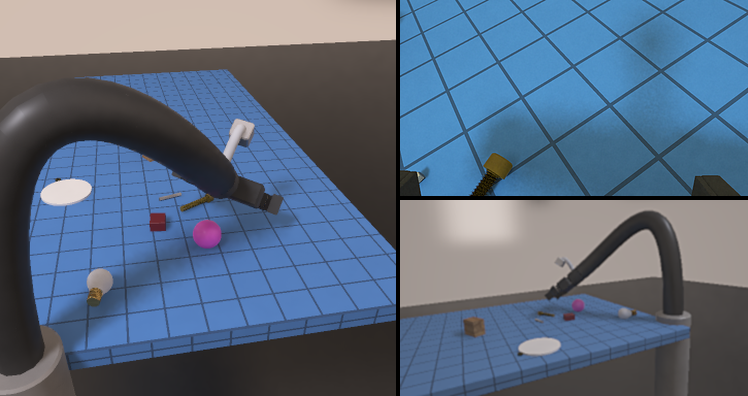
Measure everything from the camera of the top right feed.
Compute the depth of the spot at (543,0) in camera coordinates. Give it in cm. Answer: 26.3 cm
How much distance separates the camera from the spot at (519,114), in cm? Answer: 18.8 cm
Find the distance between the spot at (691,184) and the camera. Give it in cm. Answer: 14.3 cm
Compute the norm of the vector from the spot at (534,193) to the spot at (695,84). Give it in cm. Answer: 13.0 cm
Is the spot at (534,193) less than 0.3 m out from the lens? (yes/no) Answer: yes
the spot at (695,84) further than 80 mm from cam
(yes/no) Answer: yes
